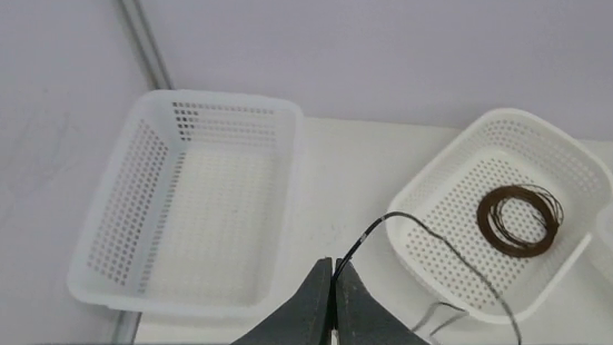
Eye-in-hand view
Is a leftward sweep from the image centre the one that risks meeting the brown coil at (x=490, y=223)?
=> no
Compared with the left side of the image, does the right side show more or less of the brown coil?
=> more
